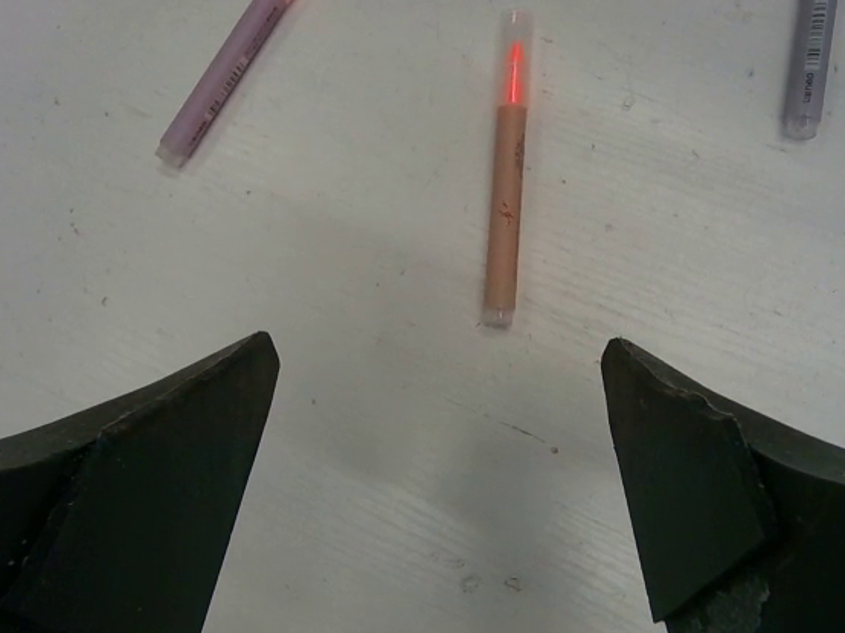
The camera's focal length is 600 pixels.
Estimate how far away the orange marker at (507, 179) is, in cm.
23.3
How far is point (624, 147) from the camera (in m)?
0.23
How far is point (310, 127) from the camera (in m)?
0.24
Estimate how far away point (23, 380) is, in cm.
23.5
